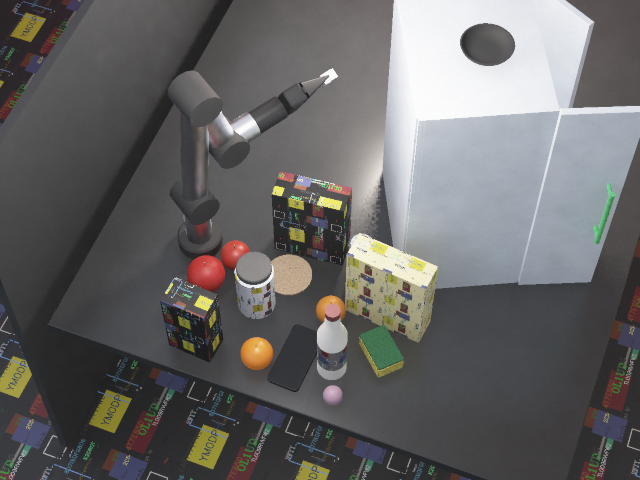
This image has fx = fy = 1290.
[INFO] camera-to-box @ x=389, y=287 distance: 8.4 feet
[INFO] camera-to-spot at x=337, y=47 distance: 10.2 feet
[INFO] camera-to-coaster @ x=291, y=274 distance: 9.0 feet
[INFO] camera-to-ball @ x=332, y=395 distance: 8.4 feet
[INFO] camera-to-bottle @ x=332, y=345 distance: 8.2 feet
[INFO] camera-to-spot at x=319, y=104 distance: 9.9 feet
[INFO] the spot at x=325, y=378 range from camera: 8.6 feet
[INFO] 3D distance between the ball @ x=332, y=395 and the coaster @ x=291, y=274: 1.0 feet
